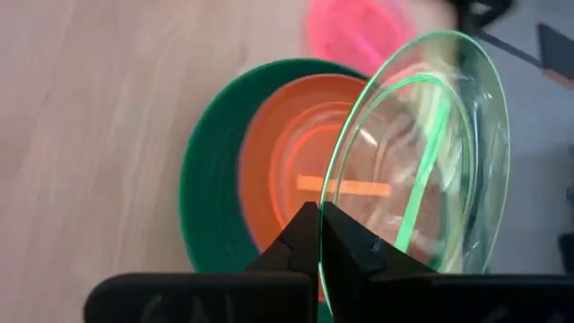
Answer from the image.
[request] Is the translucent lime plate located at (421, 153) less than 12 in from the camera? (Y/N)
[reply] Y.
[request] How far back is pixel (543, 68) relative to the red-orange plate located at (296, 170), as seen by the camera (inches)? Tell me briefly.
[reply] 70.5 in behind.
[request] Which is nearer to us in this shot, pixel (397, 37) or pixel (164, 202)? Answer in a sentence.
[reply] I'd say pixel (164, 202).
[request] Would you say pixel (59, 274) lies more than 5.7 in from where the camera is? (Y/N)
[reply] Y.
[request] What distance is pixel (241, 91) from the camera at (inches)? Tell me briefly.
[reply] Approximately 9.2 in.
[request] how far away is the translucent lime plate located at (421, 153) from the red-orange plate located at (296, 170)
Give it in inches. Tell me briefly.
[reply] About 4.7 in.
